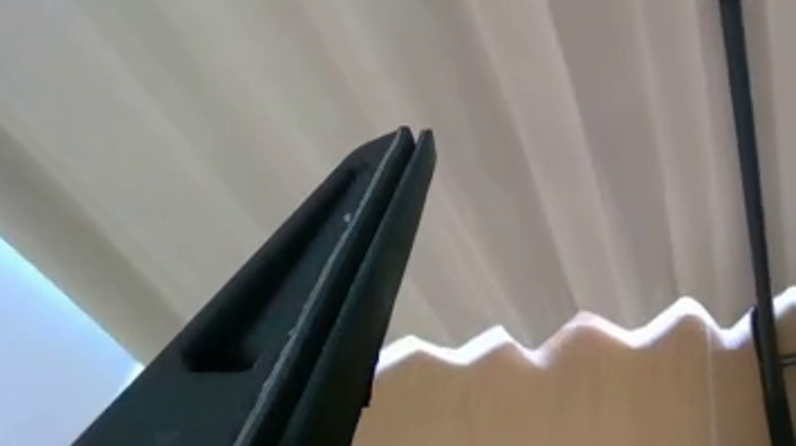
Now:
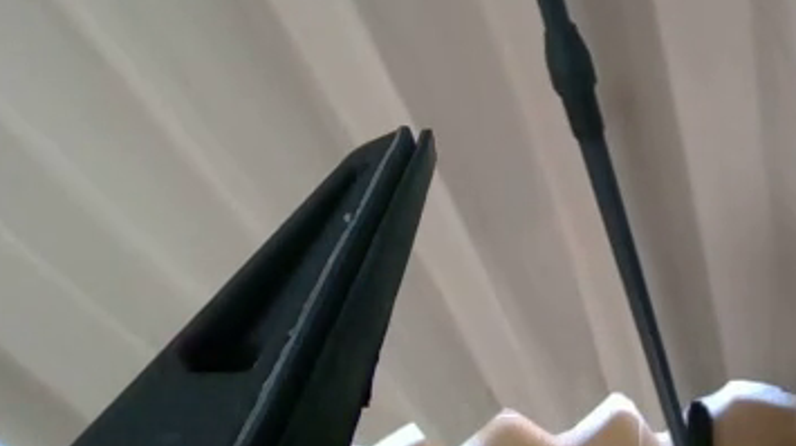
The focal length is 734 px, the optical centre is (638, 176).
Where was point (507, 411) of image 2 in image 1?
[584, 313]
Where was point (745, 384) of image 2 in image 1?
out of view
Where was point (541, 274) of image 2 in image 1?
[635, 170]
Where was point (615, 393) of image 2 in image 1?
[685, 297]
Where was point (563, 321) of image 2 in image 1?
[648, 220]
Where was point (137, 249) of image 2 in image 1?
[279, 143]
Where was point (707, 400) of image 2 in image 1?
[768, 302]
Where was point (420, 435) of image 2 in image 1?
[505, 337]
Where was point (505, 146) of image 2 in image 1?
[618, 43]
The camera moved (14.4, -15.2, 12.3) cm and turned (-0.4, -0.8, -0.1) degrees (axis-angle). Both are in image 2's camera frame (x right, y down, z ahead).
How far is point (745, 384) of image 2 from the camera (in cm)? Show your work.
Same point in image 1: out of view, so can't triangulate
Depth by eye ~ 122.5 cm
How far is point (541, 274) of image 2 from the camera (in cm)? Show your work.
Same point in image 1: (635, 170)
Lens distortion: small
Corrected for the turn = (635, 170) rotated by (0.4, 0.8, 0.1) degrees = (645, 165)
Shift in y = 165 - 274 = -109 px
Pixels from centre = 165 - 176 = -11 px
Depth = (focal length * move down - pixels from centre * move ahead) / shift = (734 * (-15.2) - (-11) * 12.3) / (-109) = (-11156.8 - (-135.3)) / (-109) = -11021.5 / (-109) = 101.1 cm
